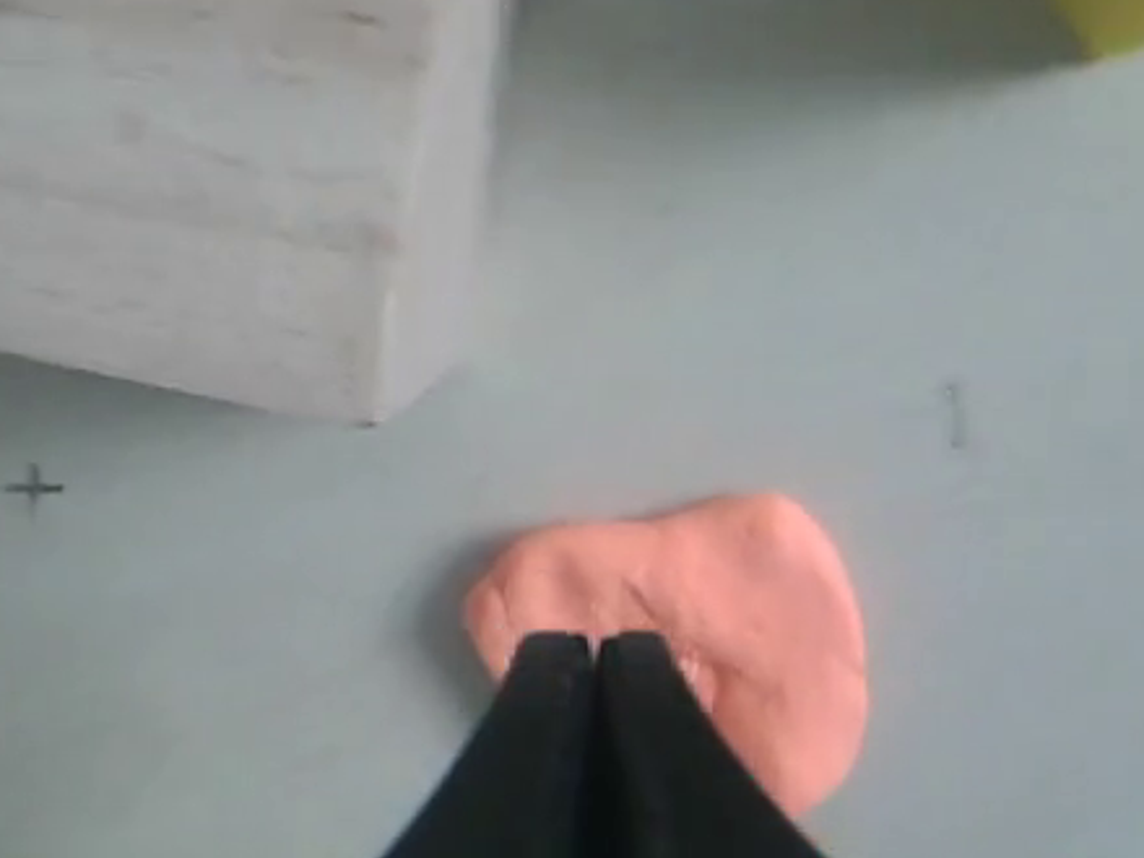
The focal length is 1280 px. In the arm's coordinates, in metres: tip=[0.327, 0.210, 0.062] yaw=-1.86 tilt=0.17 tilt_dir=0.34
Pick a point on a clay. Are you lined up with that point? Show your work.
Clay: pixel (739, 578)
Going straight down, the gripper lands at: (640, 454)
Gap right in the image ≈ 0.016 m
Gap up in the image ≈ -0.017 m
Image right, in the arm's axes = (cos(yaw), sin(yaw)) = (cos(-1.86), sin(-1.86)) = (-0.285, -0.958)
Image up, in the arm's axes = (-sin(yaw), cos(yaw)) = (0.958, -0.285)
Move = gap right * image right + gap up * image up = 0.016 * (-0.285, -0.958) + (-0.017) * (0.958, -0.285) = (-0.021, -0.010) m
Goal = tip + move = (0.327, 0.210) + (-0.021, -0.010) = (0.306, 0.200) m
Distance to move = sqrt((-0.021)^2 + (-0.010)^2) = 0.023 m
Lined up (within 0.02 m)? 0.023 >= 0.02, so no
